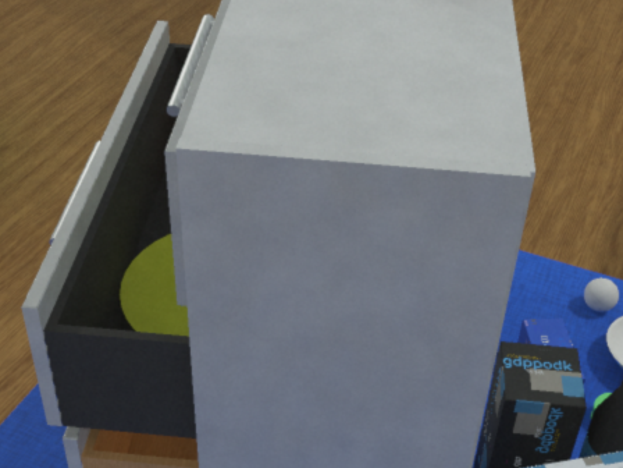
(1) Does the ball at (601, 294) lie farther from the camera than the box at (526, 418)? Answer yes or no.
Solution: yes
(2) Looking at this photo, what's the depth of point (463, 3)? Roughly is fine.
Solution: around 30 in
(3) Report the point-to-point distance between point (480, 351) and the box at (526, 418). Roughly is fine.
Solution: around 7 in
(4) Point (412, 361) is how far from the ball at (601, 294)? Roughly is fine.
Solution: around 21 in
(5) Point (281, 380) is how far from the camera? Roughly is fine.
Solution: around 28 in
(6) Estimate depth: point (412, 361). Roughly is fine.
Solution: around 27 in
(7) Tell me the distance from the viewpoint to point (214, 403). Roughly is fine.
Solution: around 29 in
